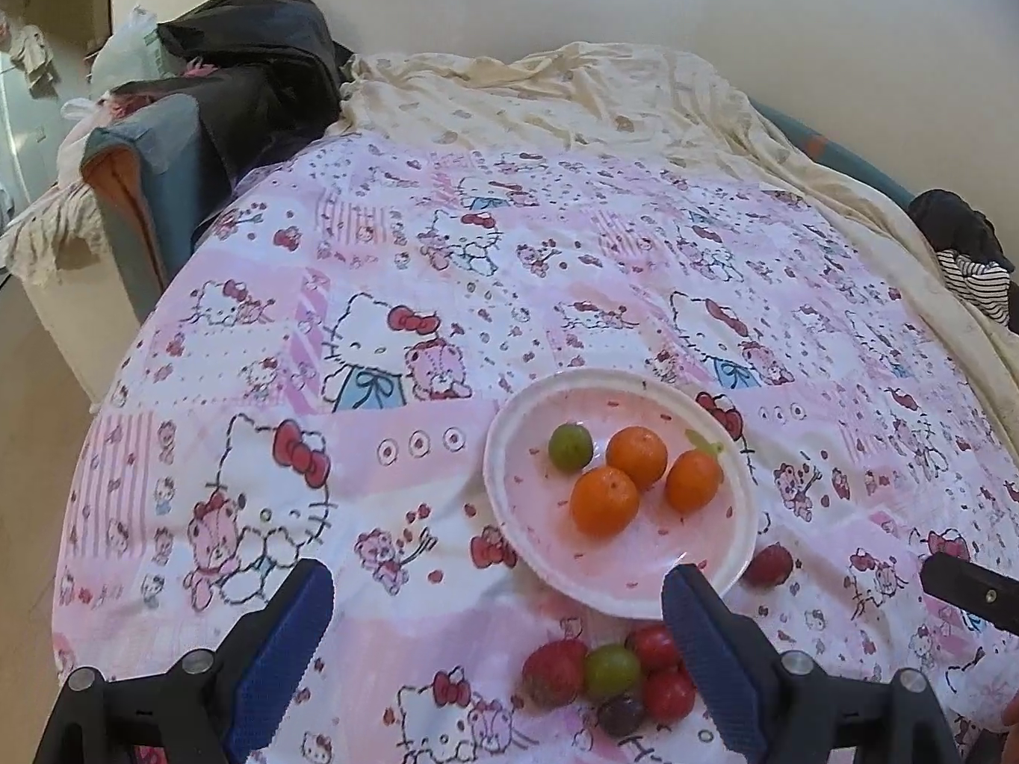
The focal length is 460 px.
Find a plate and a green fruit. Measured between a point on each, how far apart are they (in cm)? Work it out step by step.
Plate: pixel (615, 575), depth: about 27.5 cm
Green fruit: pixel (569, 446), depth: about 30.7 cm
Difference across the image: about 8.5 cm
Depth difference = 30.7 - 27.5 = 3.2 cm
Distance = sqrt(difference across the image^2 + depth difference^2) = sqrt(8.5^2 + 3.2^2) = 9.1 cm
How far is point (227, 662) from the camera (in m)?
0.07
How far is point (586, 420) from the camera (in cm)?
34.9
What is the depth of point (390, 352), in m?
0.34
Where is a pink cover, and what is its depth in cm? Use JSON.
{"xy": [416, 285], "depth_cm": 40.5}
